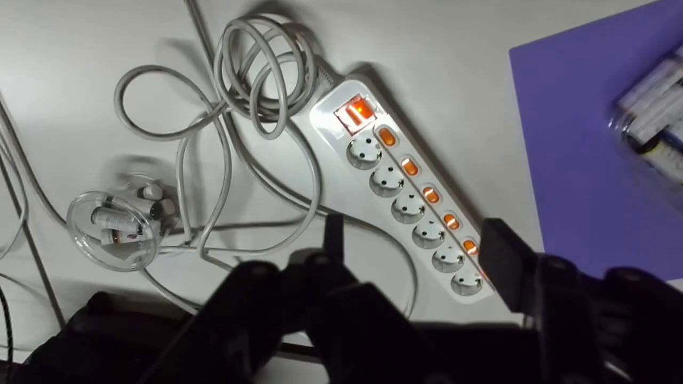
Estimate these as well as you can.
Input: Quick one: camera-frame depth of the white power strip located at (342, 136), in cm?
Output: About 42.7 centimetres
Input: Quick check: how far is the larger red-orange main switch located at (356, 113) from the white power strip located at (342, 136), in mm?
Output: About 30 millimetres
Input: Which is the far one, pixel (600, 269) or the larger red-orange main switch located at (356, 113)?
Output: Pixel (600, 269)
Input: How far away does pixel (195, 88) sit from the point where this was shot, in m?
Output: About 0.435 metres
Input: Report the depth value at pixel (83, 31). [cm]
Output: About 45.2 centimetres
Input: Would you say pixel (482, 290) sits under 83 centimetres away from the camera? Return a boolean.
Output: True
